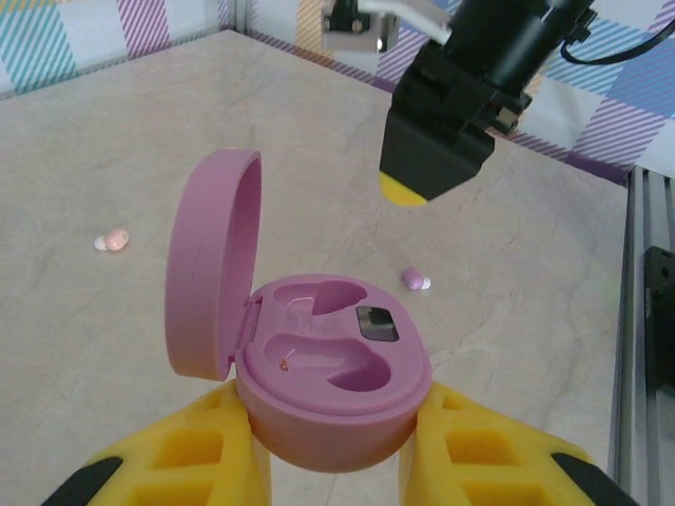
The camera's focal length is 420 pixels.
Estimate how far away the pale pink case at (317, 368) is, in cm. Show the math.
Real size ≈ 5.4 cm
Endpoints: (176, 218), (395, 451)
Size in pixels = √((395 − 176)² + (451 − 218)²) = 320 px
Distance from the camera = focal length × real size ÷ size in pixels = 420 × 5.4 ÷ 320 = 7.1 cm
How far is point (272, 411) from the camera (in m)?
0.068
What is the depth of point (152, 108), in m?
0.528
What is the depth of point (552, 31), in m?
0.201
